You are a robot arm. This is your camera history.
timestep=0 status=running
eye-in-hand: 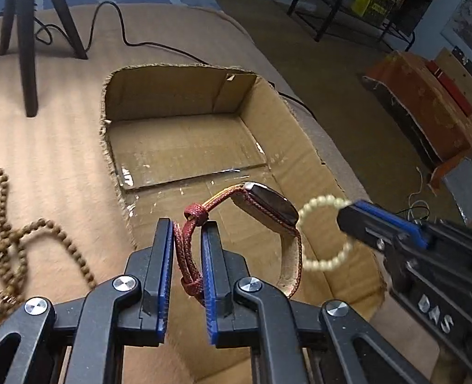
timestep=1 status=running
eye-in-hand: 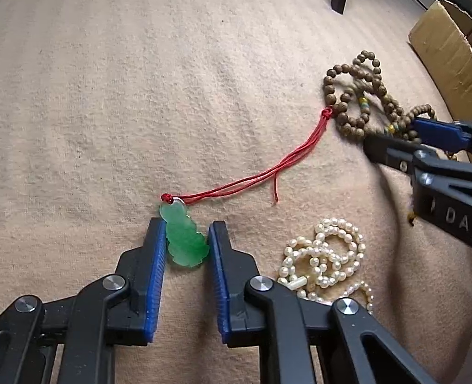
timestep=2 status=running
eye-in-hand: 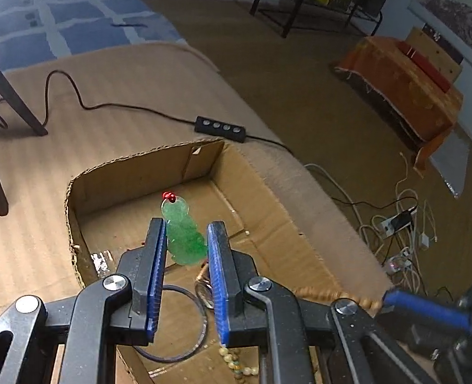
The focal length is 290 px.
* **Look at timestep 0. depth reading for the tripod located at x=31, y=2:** 165mm.
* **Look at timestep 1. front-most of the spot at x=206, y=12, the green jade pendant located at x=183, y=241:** The green jade pendant located at x=183, y=241.
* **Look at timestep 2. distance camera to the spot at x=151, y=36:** 487mm.
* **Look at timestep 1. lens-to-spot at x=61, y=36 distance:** 135mm.
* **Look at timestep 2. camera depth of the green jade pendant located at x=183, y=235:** 120mm.
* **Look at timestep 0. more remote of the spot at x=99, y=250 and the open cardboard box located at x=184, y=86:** The open cardboard box located at x=184, y=86.
